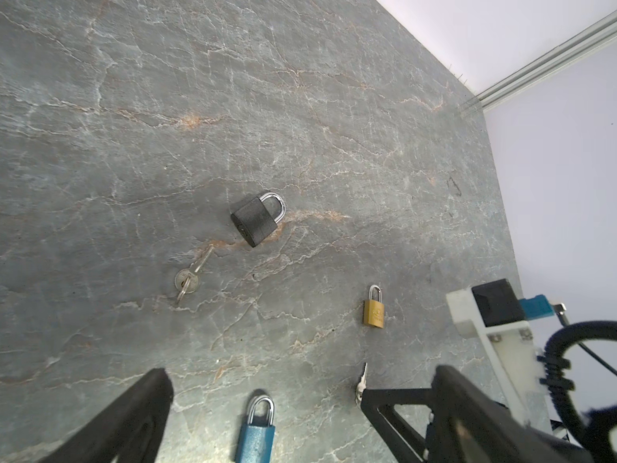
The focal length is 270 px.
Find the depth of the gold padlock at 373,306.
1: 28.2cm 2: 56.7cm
1
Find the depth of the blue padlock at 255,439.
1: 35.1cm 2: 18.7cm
2
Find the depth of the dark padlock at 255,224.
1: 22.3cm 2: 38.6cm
1
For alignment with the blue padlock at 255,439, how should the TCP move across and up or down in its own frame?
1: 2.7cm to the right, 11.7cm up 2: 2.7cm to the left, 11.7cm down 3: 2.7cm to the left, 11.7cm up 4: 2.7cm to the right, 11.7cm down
2
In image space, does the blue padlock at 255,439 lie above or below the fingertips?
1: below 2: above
1
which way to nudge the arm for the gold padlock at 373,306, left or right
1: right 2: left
1
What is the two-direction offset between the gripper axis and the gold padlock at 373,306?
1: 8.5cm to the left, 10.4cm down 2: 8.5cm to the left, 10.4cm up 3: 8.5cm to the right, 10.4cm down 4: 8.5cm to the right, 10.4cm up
3
